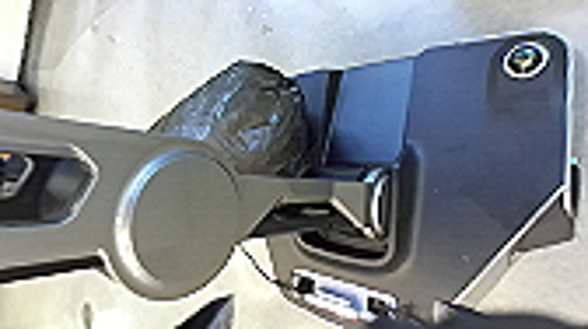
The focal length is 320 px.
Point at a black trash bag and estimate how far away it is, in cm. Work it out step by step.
Location: (239, 113)
Edge pixels: (195, 92), (306, 143)
Apparent size = √((306 - 195)² + (143 - 92)²) = 122 px
Physical size ≈ 22.5 cm
Distance from the camera = focal length · physical size / apparent size = 320 · 22.5 / 122 = 59.0 cm
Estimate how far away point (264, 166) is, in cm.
54.9
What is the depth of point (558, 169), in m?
0.435
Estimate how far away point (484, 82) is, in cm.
51.4
